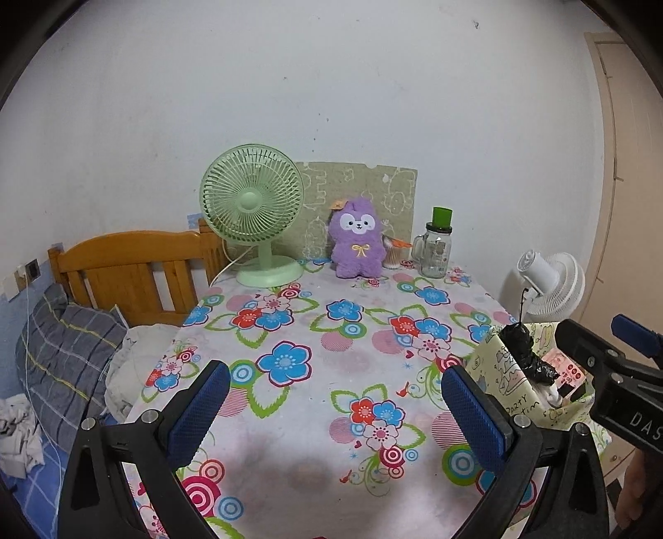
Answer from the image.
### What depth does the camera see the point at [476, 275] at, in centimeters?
Approximately 82.4 cm.

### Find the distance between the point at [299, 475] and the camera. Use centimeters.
About 21.1 cm.

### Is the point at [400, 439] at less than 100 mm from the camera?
nope

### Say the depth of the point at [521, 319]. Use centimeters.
73.9 cm.

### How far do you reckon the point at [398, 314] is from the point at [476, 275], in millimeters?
About 520 mm apart.

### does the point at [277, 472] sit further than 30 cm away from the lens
nope

